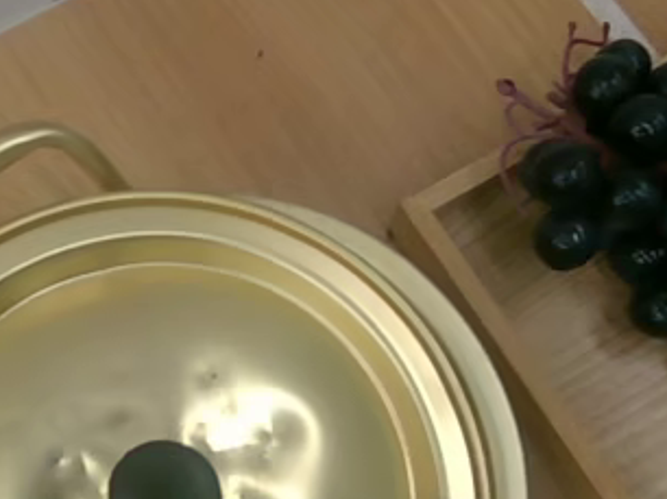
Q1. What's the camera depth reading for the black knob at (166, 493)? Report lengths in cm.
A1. 18.2cm

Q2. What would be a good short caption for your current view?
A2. Gold pot beside grapes in a wooden tray

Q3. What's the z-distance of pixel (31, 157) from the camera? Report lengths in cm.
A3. 31.7cm

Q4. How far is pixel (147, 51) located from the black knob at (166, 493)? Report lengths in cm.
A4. 20.7cm

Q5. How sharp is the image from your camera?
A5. The image is somewhat soft and lacks fine detail.

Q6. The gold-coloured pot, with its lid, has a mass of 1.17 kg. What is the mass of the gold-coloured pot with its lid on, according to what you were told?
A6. The pot with its lid has a mass of 1.17 kg.

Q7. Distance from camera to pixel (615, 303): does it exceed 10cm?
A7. yes

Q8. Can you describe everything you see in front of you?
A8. A gold-coloured metal pot with a lid, a dark knob and a looped handle sits on a wood-grain surface. To its right is a wooden tray with a bunch of dark, shiny grapes on reddish stems resting in it and over its edge.

